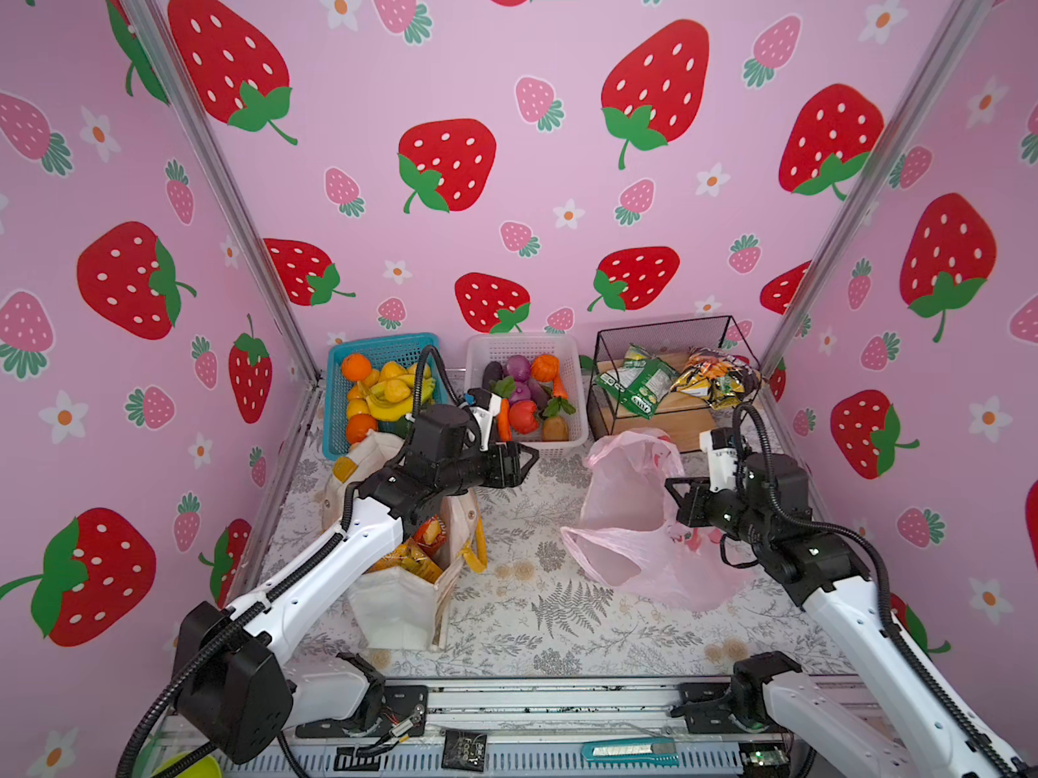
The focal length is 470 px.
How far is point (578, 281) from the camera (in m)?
1.084
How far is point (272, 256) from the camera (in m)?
1.025
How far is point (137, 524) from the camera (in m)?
0.689
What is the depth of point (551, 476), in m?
1.045
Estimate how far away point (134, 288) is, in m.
0.695
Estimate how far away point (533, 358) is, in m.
1.207
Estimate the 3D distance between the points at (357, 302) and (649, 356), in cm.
68.2
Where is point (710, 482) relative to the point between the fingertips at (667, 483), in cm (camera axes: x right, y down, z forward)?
2.9, -1.5, -9.9
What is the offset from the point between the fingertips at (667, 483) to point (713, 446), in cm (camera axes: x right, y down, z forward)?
4.0, -6.6, -8.7
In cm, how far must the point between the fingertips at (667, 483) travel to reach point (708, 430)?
12.2
